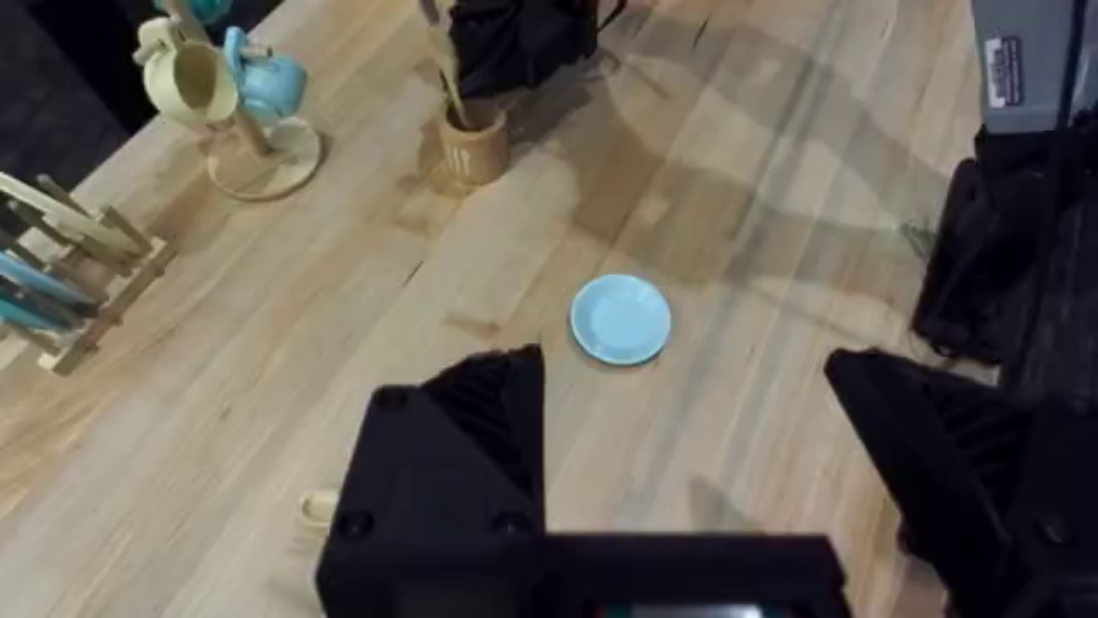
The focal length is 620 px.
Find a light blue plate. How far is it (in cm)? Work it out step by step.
Position in the image: (620, 318)
Edge pixels: (570, 320), (671, 320)
Span in the image = 671 - 570 = 101 px
Actual span ≈ 8.0 cm
Depth = focal length · actual span / span in the image = 620 · 8.0 / 101 = 49.1 cm
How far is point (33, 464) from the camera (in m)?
0.44
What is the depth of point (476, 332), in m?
0.50
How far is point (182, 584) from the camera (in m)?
0.41
